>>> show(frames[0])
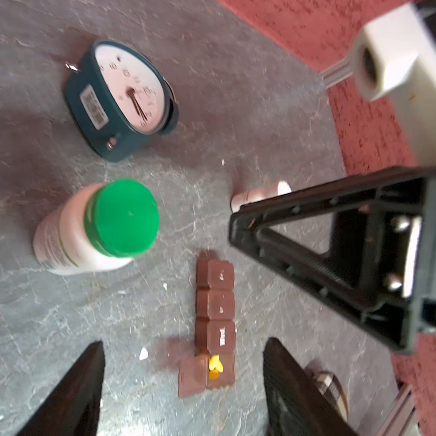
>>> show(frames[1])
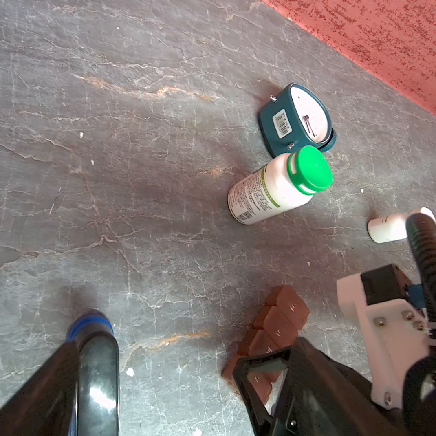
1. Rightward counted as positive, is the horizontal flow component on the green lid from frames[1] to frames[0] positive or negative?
Negative.
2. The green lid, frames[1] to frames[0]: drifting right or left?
Left.
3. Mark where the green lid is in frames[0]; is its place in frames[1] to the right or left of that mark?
Right.
